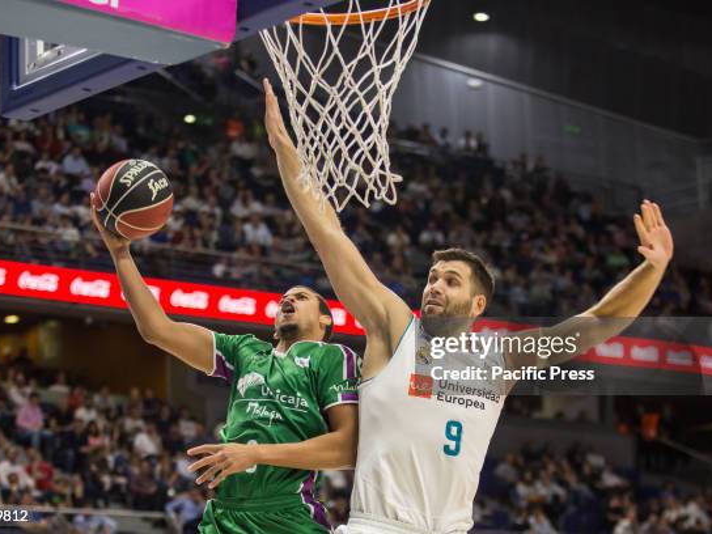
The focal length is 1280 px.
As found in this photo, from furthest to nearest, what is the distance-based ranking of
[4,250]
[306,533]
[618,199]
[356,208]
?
[618,199] → [356,208] → [4,250] → [306,533]

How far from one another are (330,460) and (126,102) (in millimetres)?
13793

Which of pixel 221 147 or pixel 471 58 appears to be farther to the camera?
pixel 471 58

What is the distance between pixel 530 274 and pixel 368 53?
12615 mm

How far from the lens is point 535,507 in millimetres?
14889

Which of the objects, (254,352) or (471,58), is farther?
(471,58)

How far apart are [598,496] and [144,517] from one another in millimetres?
7276

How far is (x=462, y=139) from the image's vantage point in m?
20.8

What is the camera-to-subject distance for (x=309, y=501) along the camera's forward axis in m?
4.50

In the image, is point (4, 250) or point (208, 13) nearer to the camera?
point (208, 13)

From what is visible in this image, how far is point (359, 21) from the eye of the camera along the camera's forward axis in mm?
6098

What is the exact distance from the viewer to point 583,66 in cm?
2168

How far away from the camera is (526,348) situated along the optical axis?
4143mm

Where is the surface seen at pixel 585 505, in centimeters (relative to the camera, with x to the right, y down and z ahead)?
(279, 290, 1551)

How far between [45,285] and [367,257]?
15.0 feet

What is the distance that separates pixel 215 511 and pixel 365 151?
1.78m

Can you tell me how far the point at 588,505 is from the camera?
612 inches

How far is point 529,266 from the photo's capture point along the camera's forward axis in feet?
59.0

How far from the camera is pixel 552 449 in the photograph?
1812 cm

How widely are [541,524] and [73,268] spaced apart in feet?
19.4

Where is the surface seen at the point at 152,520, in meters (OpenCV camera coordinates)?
(-1.72, 2.14, 10.74)

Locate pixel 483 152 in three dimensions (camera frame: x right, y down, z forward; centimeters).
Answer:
(203, -182, 2032)

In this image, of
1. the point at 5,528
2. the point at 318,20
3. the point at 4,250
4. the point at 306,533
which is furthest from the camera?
the point at 4,250
